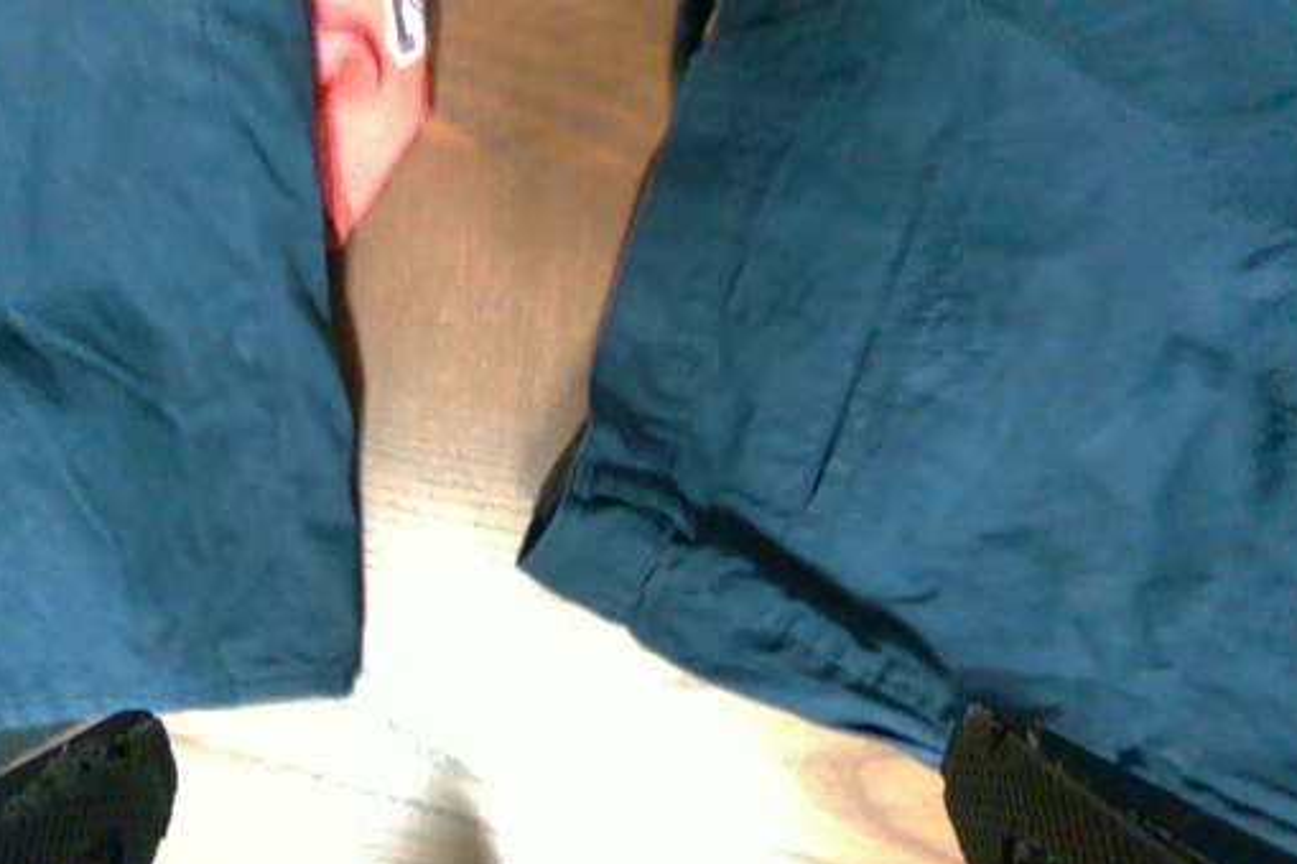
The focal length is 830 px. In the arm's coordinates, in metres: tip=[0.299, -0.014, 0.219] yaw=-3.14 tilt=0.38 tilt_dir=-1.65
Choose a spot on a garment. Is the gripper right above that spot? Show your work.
Garment: at (967, 475)
Spot straight below the gripper: (539, 500)
Offset right in the picture ~ 0.166 m
Offset up in the picture ~ 0.012 m
Picture right, in the arm's axes = (cos(yaw), sin(yaw)) = (cos(-3.14), sin(-3.14)) = (-1.000, -0.002)
Picture up, in the arm's axes = (-sin(yaw), cos(yaw)) = (0.002, -1.000)
Move = offset right * picture right + offset up * picture up = 0.166 * (-1.000, -0.002) + 0.012 * (0.002, -1.000) = (-0.166, -0.012) m
New position = tip + move = (0.299, -0.014) + (-0.166, -0.012) = (0.133, -0.026) m
Length of the move = sqrt((-0.166)**2 + (-0.012)**2) = 0.166 m
Lined up (within 0.02 m)? 0.166 >= 0.02, so no
